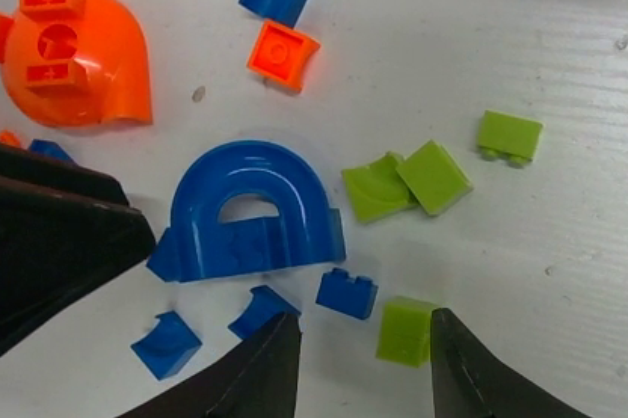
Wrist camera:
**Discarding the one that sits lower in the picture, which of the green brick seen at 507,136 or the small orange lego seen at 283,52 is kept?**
the small orange lego

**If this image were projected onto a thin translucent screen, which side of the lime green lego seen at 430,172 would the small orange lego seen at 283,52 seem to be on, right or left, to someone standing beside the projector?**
left

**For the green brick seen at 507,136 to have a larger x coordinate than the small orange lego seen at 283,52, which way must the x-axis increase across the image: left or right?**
right

